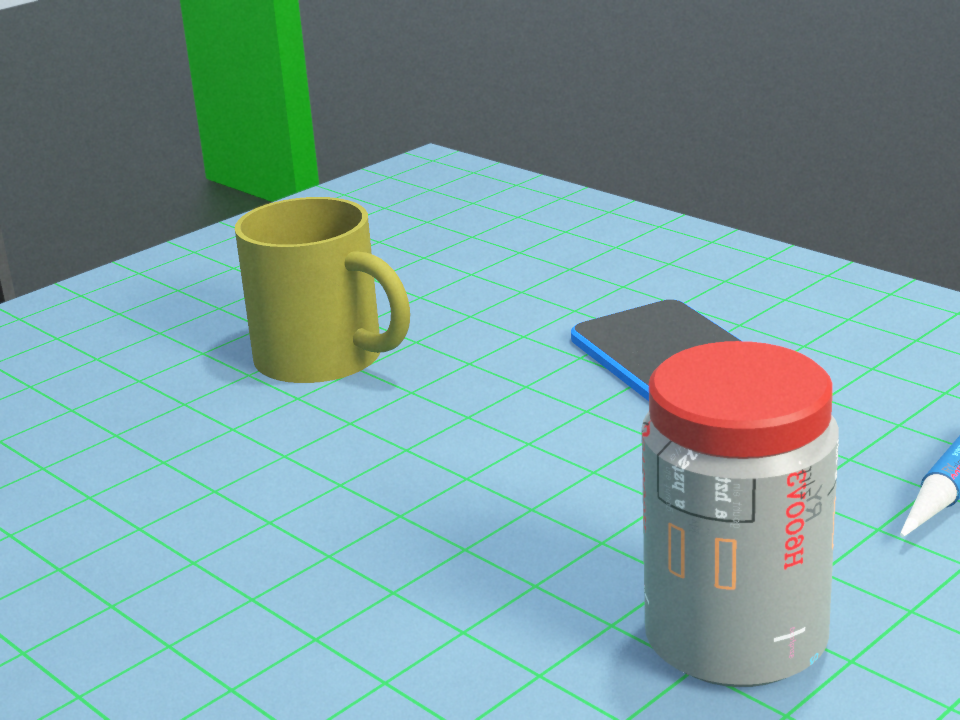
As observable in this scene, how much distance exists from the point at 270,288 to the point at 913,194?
2874 millimetres

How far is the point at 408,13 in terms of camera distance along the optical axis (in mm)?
5138

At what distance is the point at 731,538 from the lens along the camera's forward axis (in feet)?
1.797

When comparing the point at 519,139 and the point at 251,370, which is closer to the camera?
the point at 251,370

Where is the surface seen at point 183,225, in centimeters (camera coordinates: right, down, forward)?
(-67.0, -30.4, 355.8)

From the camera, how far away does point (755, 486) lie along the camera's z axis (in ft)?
1.762

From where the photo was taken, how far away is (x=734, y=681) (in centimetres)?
57.5

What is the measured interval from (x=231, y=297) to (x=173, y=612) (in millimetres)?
316

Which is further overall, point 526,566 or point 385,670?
point 526,566

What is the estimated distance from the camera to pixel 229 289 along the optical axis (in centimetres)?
94.1

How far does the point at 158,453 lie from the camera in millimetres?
768

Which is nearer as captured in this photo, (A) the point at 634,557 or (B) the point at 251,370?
(A) the point at 634,557

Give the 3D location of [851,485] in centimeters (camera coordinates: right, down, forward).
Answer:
(16.6, 5.6, 70.3)

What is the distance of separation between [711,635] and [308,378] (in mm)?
321

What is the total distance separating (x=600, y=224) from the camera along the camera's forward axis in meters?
0.997

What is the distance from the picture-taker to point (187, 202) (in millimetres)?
3689

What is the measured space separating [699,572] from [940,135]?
3442 mm
